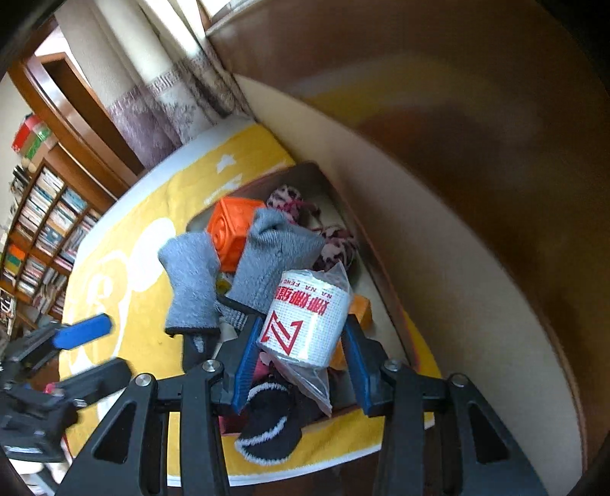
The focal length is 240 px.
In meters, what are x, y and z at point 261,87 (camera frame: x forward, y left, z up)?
(0.280, 0.059, 0.261)

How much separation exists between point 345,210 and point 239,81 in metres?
0.423

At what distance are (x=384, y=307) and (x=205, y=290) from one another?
152 mm

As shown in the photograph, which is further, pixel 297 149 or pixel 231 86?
pixel 231 86

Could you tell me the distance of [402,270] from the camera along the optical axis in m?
0.210

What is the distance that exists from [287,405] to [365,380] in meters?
0.067

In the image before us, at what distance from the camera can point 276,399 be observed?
0.384 feet

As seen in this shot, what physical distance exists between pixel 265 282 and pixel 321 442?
148 millimetres

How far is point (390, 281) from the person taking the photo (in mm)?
151

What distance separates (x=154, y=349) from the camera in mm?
257

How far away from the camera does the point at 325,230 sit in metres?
0.214

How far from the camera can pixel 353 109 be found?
0.119 meters

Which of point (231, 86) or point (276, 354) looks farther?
point (231, 86)

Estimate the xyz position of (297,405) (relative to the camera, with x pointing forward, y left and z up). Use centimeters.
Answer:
(11.7, 0.2, -8.4)

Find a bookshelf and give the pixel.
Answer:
[41, 228]

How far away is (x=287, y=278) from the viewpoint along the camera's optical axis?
10.6 centimetres

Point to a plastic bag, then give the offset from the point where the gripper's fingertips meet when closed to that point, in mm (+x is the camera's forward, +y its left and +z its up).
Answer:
(309,324), offset (-34, -2, 10)

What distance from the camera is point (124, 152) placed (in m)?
1.913

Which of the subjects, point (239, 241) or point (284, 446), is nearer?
point (284, 446)
